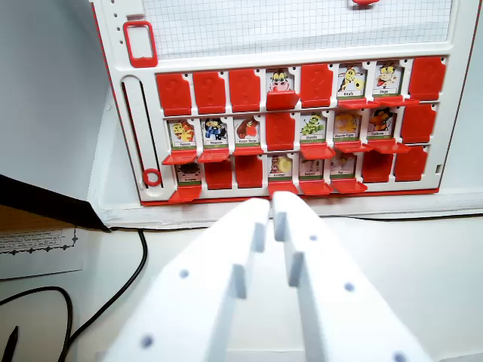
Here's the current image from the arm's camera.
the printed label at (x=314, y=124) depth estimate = 256 mm
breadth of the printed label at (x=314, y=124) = 24 mm
